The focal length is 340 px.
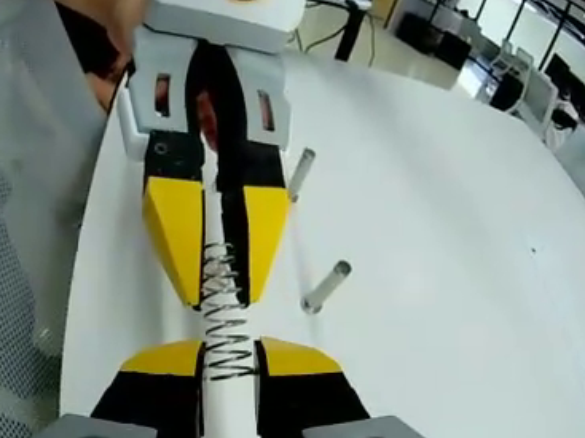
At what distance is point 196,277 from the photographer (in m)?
0.117

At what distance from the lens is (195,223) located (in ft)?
0.404

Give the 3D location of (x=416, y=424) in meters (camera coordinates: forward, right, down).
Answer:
(0.221, 0.108, 0.161)

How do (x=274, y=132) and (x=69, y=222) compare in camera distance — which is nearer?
(x=274, y=132)

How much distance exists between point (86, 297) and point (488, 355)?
0.370m

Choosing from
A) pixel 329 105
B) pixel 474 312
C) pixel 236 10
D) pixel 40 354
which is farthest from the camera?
pixel 329 105

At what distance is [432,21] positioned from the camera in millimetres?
4113

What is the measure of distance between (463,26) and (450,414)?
559.9 cm

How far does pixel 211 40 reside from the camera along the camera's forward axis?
0.148 metres

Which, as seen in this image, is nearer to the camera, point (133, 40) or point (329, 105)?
point (133, 40)

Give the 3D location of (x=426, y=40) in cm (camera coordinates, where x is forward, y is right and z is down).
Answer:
(414.3, 206.8, -246.7)

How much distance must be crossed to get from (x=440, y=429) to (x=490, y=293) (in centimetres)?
18.1

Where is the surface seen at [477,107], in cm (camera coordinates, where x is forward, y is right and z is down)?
(82.8, 54.5, -29.7)

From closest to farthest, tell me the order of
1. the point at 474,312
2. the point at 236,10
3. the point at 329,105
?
the point at 236,10
the point at 474,312
the point at 329,105

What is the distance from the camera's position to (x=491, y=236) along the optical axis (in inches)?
16.61

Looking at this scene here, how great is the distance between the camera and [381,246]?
13.16 inches

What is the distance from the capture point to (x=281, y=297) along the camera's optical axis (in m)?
0.260

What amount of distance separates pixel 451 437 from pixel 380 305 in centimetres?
14.3

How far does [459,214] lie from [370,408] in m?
0.301

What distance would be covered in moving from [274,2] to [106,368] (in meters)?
0.230

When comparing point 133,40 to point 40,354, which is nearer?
point 133,40

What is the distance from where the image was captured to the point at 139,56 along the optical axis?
13.2 centimetres

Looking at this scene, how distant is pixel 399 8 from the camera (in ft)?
13.102
